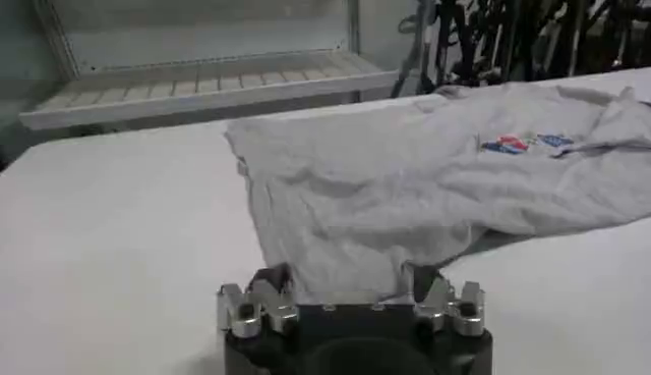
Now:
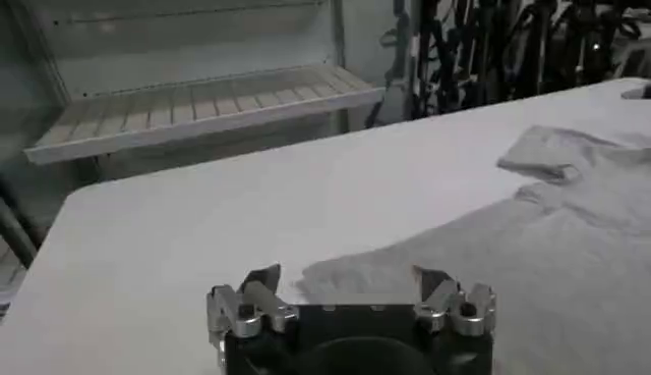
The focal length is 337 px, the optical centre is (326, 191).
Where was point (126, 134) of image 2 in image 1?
[126, 103]
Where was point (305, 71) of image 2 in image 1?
[317, 55]
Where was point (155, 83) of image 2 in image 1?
[163, 60]
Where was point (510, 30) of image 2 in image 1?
[541, 18]
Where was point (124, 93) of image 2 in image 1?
[132, 69]
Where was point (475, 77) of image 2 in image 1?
[499, 69]
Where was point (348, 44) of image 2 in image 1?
[364, 29]
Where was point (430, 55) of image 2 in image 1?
[450, 40]
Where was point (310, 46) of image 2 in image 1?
[324, 30]
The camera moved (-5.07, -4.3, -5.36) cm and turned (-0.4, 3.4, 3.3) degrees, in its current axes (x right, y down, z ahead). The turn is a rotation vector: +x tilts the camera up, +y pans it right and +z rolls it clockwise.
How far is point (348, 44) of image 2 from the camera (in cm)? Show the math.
Match in image 1: (364, 29)
Lens distortion: small
With the camera's turn undone = (364, 29) rotated by (0.4, -3.4, -3.3) degrees = (335, 25)
Parallax in y = 25 - 44 = -19 px
Pixels from centre = 25 - 191 = -166 px
Depth = (focal length * move down - pixels from centre * move ahead) / parallax = (337 * (-4.3) - (-166) * (-5.36)) / (-19) = (-1449.1 - 889.76) / (-19) = -2338.86 / (-19) = 123.1 cm
